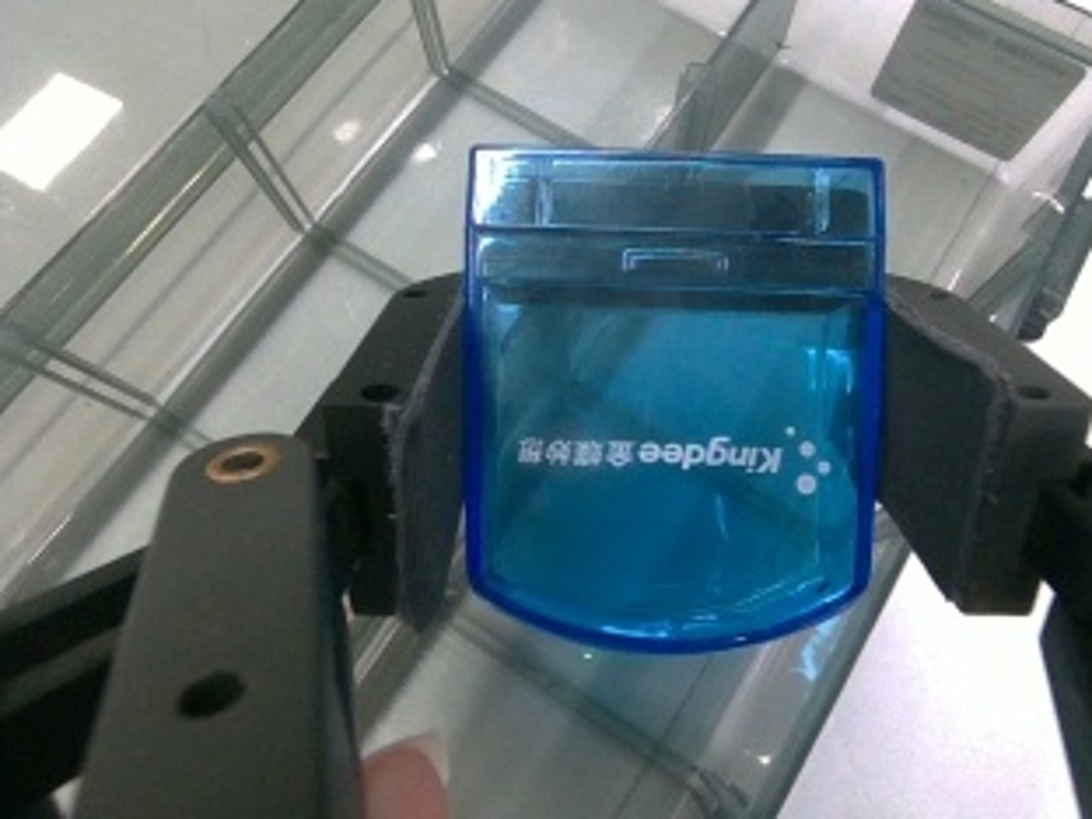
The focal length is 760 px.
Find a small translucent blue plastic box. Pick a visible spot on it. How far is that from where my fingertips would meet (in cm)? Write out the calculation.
Where the fingertips would meet: pixel (649, 366), depth ≈ 10.8 cm
Small translucent blue plastic box: pixel (673, 271), depth ≈ 9.7 cm
Ahead = object depth - fingertip depth = 9.7 - 10.8 = -1.1 cm
Right of the fingertips ≈ 0.3 cm
Down from the fingertips ≈ -1.2 cm
Distance = √(ahead² + right² + down²) = √((-1.1)² + 0.3² + (-1.2)²) = 1.7 cm
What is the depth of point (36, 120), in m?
0.17
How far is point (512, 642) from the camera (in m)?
0.14
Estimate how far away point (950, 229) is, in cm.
16.8
